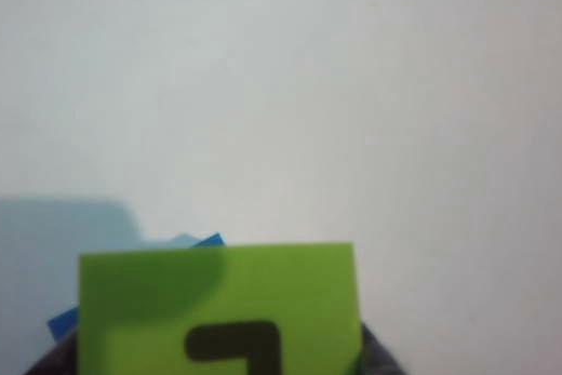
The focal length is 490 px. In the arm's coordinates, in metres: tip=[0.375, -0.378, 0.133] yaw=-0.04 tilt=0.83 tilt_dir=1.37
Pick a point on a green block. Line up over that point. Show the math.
Green block: pixel (245, 323)
Going straight down, the gripper lands at: (222, 342)
Gap right in the picture ≈ 0.003 m
Gap up in the picture ≈ 0.004 m
Picture right, in the arm's axes = (cos(yaw), sin(yaw)) = (cos(-0.04), sin(-0.04)) = (0.999, -0.040)
Picture up, in the arm's axes = (-sin(yaw), cos(yaw)) = (0.040, 0.999)
Move = gap right × picture right + gap up × picture up = 0.003 × (0.999, -0.040) + 0.004 × (0.040, 0.999) = (0.003, 0.004) m
New position = tip + move = (0.375, -0.378) + (0.003, 0.004) = (0.378, -0.374) m
Length of the move = √(0.003² + 0.004²) = 0.005 m
Already lined up (within 0.02 m)? 0.005 < 0.02, so yes
